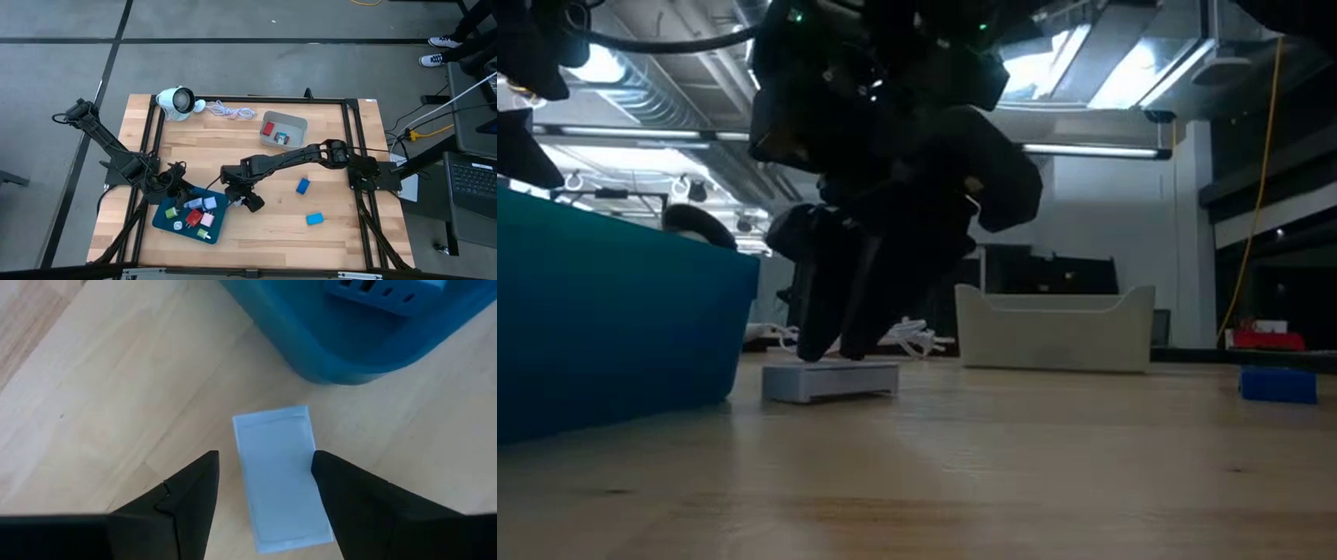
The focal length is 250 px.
(1) To line the hand up with the dark teal tray at x=365, y=334, how far left or right, and how far up or down, in cm? Tell me briefly.
Solution: 4.9 cm right and 5.1 cm up, roughly.
(2) After going 1.9 cm forward, am I still short of the dark teal tray at x=365, y=334? (Y/N)
Solution: Y
